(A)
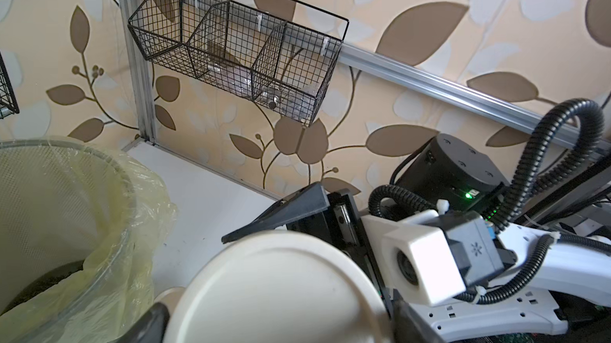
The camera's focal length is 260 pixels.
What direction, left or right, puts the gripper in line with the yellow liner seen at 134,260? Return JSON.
{"value": "left"}

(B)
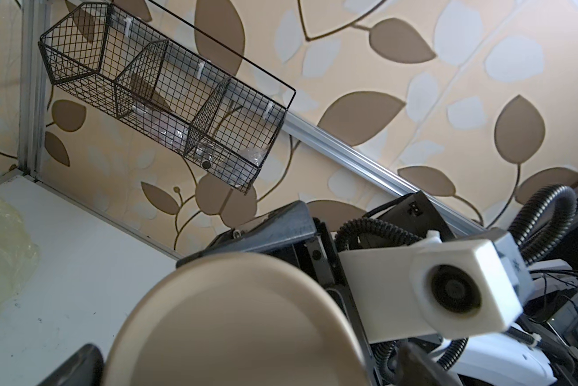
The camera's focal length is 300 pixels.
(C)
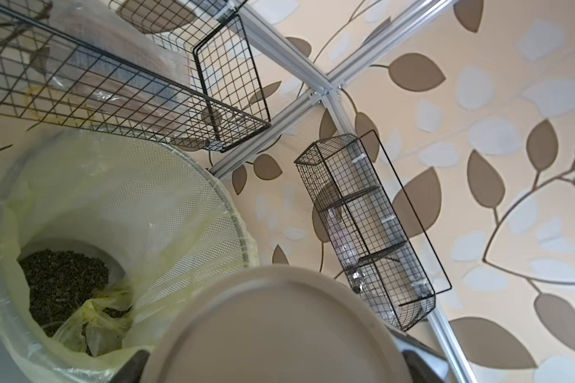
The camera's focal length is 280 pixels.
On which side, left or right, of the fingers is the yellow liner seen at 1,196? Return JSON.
{"value": "left"}

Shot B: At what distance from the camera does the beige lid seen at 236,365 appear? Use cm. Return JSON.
{"value_cm": 8.5}

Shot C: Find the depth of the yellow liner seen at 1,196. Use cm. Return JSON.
{"value_cm": 20.7}

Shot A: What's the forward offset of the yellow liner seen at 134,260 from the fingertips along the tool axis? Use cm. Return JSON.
{"value_cm": 15.2}

